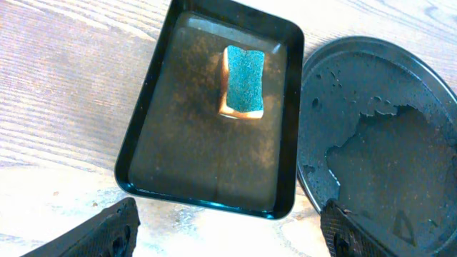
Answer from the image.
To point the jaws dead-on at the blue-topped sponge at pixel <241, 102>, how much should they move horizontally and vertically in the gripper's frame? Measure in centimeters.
right by 1.4 centimeters, then down by 2.3 centimeters
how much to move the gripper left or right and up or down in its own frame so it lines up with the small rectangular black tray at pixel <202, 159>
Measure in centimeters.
left by 3.2 centimeters, then down by 8.0 centimeters
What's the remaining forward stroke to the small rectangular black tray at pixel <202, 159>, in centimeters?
15.9 centimeters
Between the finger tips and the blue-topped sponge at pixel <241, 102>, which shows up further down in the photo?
the finger tips
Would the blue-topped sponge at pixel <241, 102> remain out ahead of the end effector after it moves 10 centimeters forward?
yes
